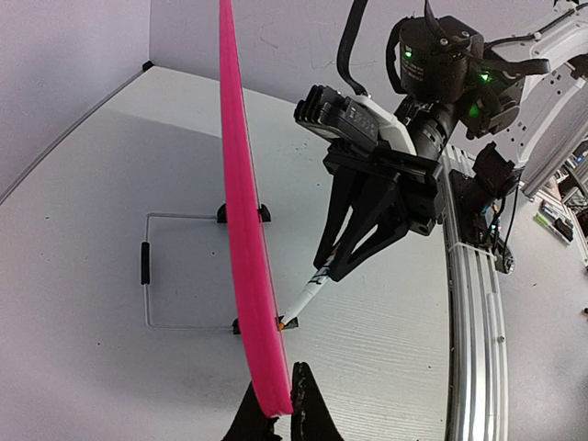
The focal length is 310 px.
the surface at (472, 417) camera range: 30.2 cm
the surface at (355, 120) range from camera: 17.6 cm
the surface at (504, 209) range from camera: 59.4 cm
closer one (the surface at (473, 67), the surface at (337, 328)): the surface at (473, 67)
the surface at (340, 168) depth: 24.5 cm
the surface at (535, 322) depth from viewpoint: 42.2 cm
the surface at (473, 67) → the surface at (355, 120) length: 13.1 cm
